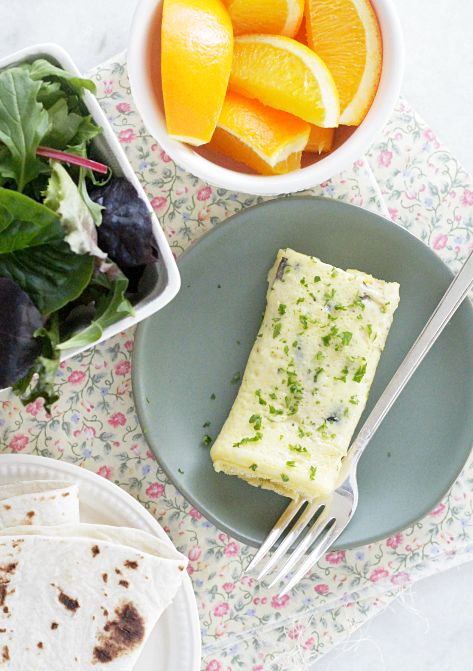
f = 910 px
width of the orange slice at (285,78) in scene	0.04 m
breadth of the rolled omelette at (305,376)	0.07 m
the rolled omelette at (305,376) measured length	0.14 m
